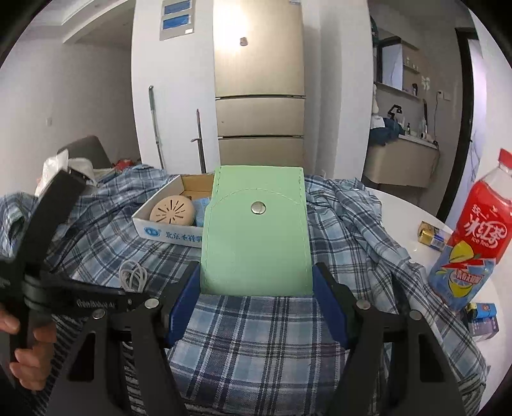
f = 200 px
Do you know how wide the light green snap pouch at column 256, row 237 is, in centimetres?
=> 6.9 centimeters
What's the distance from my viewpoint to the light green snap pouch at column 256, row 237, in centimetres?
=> 12.4 centimeters
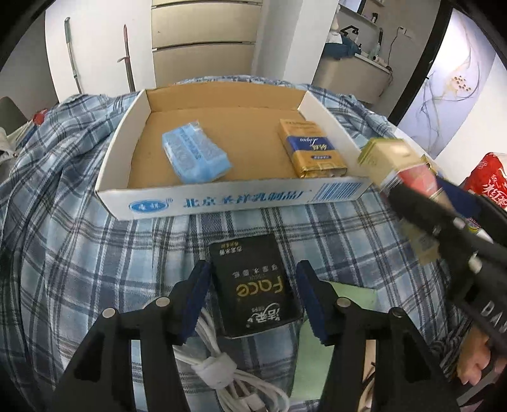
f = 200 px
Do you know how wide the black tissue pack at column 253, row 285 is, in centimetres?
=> 4.5 centimeters
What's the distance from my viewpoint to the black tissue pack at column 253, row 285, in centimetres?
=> 11.1 centimeters
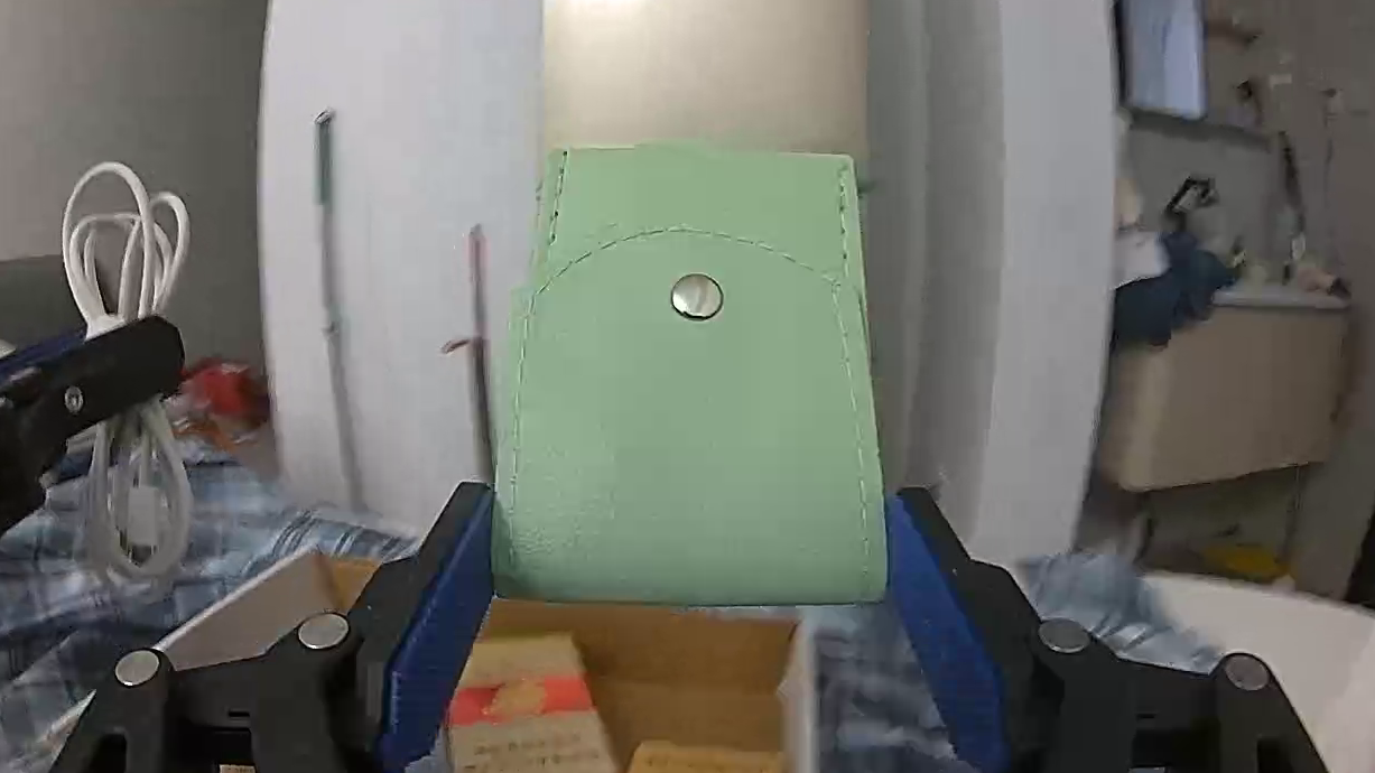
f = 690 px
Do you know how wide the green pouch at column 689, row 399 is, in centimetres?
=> 6.9 centimeters
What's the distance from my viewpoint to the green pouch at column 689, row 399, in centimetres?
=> 12.4 centimeters
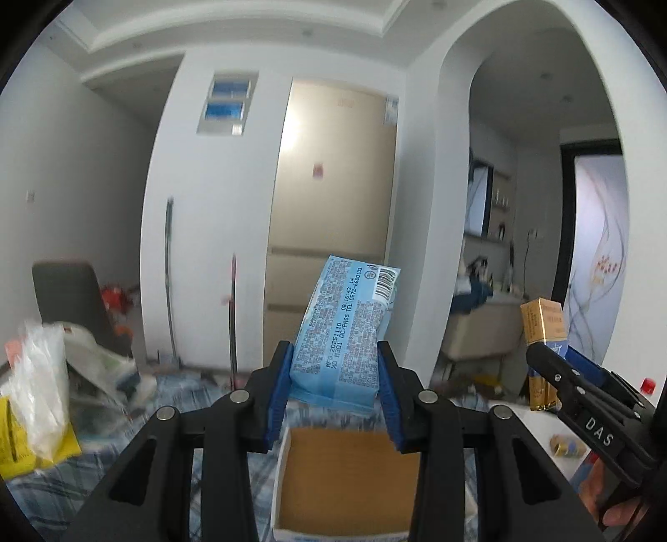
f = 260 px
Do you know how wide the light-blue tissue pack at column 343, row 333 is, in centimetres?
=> 3.5 centimeters
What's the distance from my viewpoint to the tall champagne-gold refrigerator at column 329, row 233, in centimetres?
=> 107.6 centimeters
